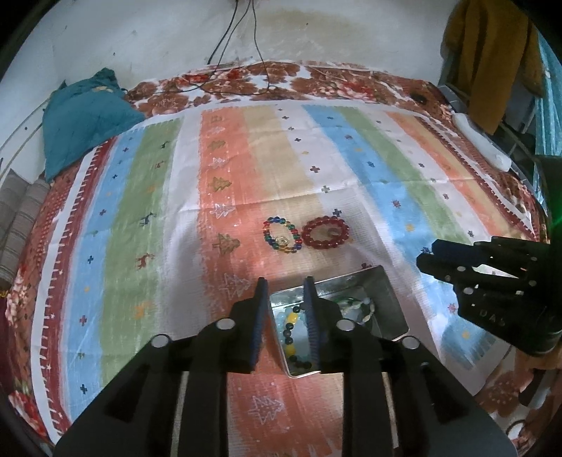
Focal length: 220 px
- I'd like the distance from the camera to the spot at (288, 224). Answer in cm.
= 35.0
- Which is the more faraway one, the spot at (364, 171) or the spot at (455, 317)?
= spot at (364, 171)
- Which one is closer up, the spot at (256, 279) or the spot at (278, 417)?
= spot at (278, 417)
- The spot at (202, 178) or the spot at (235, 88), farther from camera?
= spot at (235, 88)
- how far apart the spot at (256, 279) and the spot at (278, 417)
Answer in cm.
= 18.7
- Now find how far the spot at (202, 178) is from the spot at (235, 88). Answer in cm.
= 49.2
